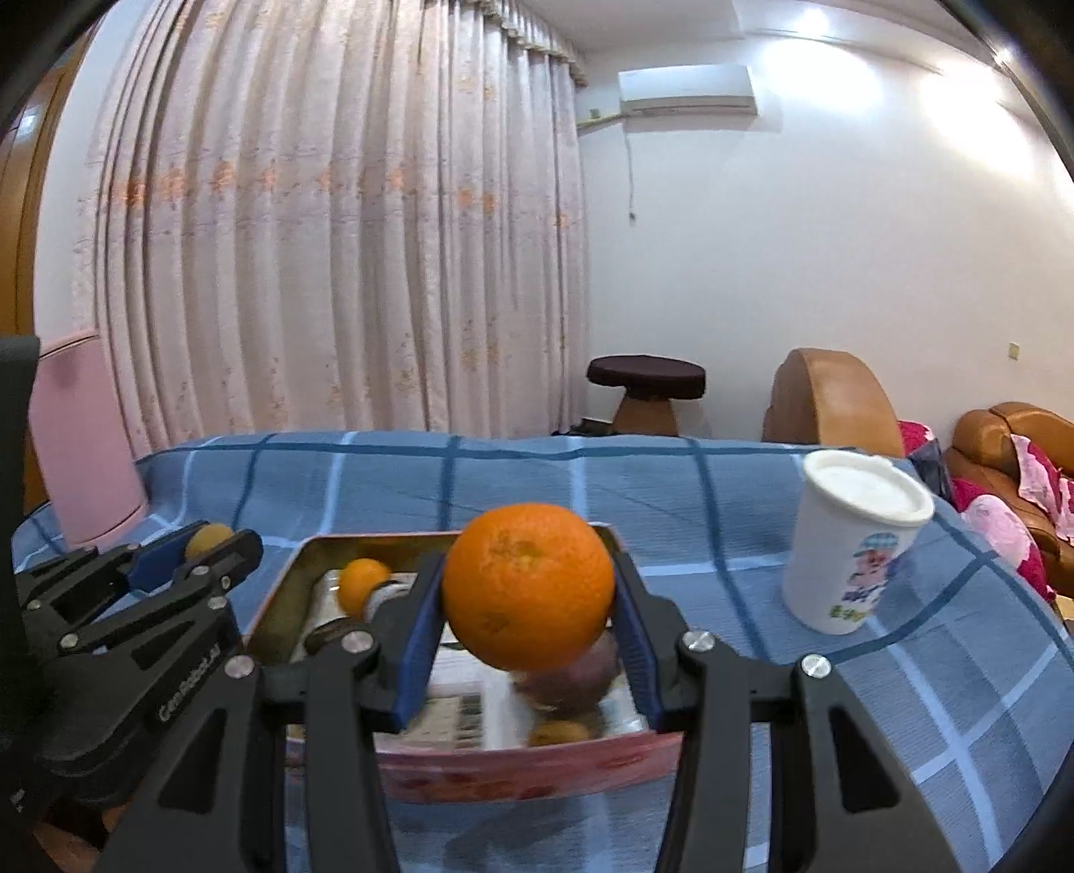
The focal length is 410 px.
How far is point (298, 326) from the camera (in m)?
1.066
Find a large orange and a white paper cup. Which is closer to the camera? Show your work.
Large orange: pixel (527, 574), depth ≈ 9.1 cm
White paper cup: pixel (863, 510), depth ≈ 16.0 cm
Compare the depths: 9.1 < 16.0
Answer: large orange
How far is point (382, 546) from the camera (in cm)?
24.7
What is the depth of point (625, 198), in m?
2.073
